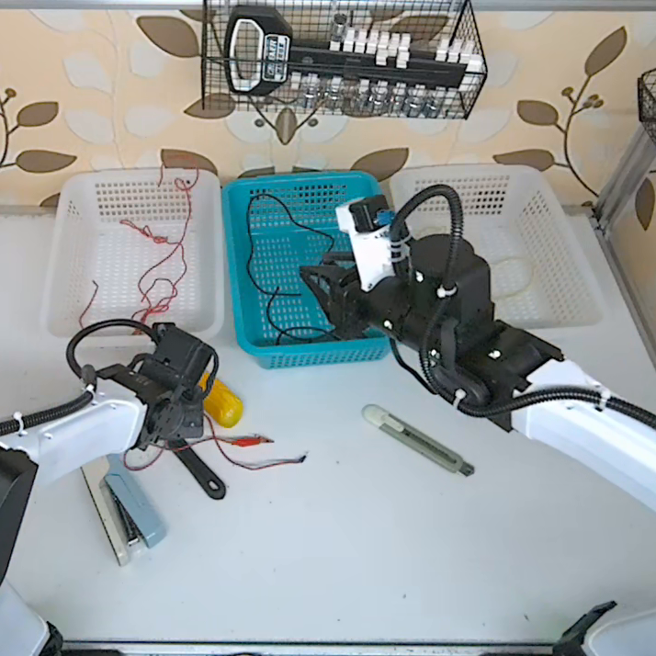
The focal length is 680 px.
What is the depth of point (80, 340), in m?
0.845
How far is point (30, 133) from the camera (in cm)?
113.7
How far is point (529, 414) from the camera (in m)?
0.555
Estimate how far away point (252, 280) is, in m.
1.120
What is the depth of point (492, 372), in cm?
57.9
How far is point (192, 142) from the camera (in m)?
1.131
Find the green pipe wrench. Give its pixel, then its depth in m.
(216, 488), 0.898 m
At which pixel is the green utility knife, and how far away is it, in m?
(373, 413), 0.964 m
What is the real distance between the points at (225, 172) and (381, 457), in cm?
55.0
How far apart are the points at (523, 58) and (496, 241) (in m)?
0.311
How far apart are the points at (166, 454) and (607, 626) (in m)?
0.542
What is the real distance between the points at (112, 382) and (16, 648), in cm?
25.2
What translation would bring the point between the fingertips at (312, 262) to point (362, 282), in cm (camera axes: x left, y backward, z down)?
-4.0, 9.5, 2.3
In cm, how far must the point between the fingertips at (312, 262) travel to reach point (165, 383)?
21.7
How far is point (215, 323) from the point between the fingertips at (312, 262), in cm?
22.1
